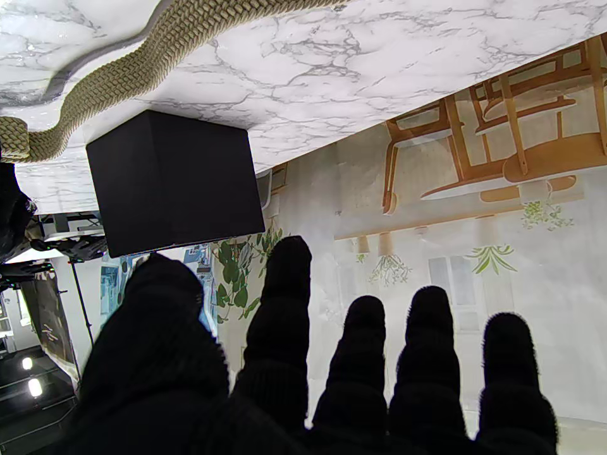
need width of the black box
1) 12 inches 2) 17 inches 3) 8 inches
3

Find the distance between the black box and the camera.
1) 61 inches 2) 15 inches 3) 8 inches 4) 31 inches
2

